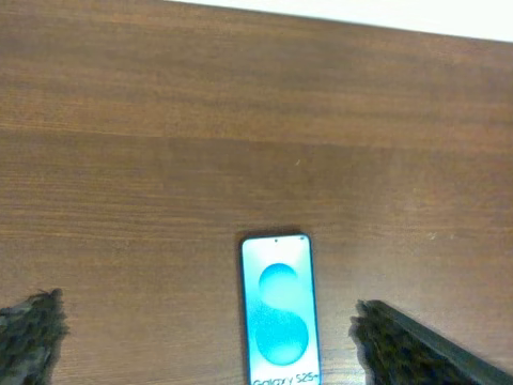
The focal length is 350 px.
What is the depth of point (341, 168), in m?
0.387
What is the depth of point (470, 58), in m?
0.434
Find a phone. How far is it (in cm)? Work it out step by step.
Location: (282, 337)
Endpoints: (245, 313), (316, 308)
Span in the image = √((316 - 245)² + (313 - 308)²) = 71 px
True span ≈ 7.4 cm
Distance = focal length × true span / span in the image = 350 × 7.4 / 71 = 36.5 cm
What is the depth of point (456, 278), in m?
0.403
